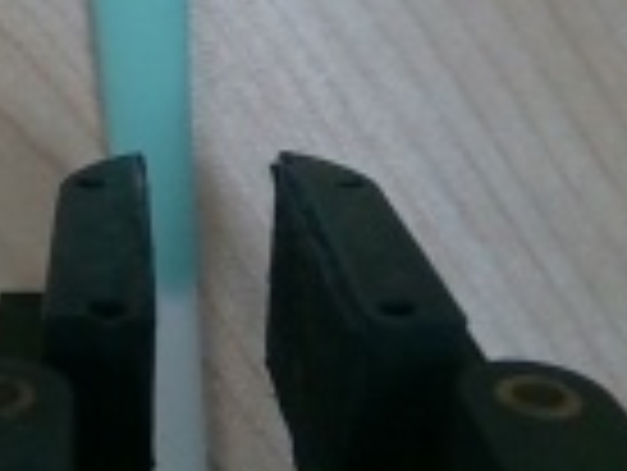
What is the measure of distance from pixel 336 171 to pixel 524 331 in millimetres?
54

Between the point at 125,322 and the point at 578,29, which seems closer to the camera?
the point at 125,322

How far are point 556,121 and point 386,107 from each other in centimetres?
2.3

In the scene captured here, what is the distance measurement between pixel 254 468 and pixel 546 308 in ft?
0.147

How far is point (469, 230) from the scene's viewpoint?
139mm

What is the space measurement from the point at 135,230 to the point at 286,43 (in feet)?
0.171

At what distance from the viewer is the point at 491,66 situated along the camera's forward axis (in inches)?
5.40

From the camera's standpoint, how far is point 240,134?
131mm

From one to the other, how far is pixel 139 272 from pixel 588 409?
1.36 inches

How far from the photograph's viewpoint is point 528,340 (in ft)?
0.468

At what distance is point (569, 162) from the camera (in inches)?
5.55

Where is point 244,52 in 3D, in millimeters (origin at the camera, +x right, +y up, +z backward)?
(-9, 24, -130)

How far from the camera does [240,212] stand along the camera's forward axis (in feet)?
0.434

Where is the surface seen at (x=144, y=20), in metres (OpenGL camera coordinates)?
(-0.021, 0.027, -0.123)

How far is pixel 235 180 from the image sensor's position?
13.2 cm

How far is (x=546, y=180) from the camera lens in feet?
0.461

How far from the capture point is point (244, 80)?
130 mm

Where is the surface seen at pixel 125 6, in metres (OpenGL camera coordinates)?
(-0.024, 0.029, -0.122)
